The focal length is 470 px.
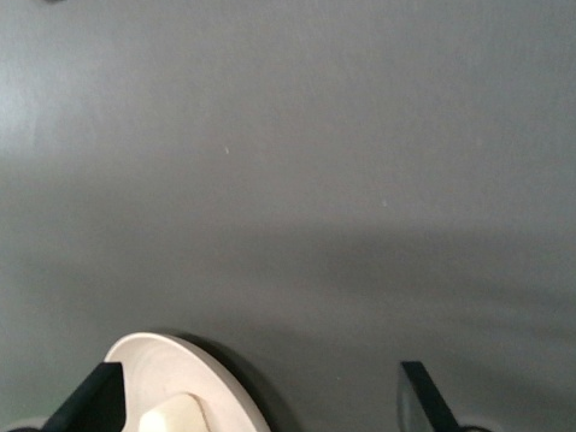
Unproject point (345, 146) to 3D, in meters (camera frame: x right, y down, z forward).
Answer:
(0.029, -0.036, 0.241)

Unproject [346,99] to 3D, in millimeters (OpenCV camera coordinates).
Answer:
(29, -59, 236)

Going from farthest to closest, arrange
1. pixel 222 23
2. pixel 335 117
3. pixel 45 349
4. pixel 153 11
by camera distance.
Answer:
1. pixel 45 349
2. pixel 153 11
3. pixel 222 23
4. pixel 335 117

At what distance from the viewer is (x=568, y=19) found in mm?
176

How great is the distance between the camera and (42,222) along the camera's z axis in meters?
0.445

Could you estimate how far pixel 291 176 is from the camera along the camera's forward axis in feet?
0.870

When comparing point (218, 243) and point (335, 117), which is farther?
point (218, 243)

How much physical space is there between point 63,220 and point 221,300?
19.8 cm

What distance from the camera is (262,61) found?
0.261m

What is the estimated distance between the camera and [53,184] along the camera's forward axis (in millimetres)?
420

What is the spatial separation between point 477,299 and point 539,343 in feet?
0.101

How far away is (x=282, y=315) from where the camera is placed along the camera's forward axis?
28.9 centimetres

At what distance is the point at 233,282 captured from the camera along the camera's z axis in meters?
0.309

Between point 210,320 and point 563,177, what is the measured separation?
0.774 ft

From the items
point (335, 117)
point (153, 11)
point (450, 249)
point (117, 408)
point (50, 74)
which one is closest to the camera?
point (117, 408)

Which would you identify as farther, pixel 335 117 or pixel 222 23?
pixel 222 23

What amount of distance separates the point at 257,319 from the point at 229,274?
3.4cm

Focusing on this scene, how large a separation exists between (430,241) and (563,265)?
5.6 cm

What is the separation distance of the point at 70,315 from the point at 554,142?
431mm

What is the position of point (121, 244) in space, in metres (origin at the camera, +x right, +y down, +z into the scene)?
(-0.135, 0.023, 0.375)

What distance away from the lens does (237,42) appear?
0.883 feet

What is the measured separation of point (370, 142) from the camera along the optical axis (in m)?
0.233

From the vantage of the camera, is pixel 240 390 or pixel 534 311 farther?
pixel 240 390
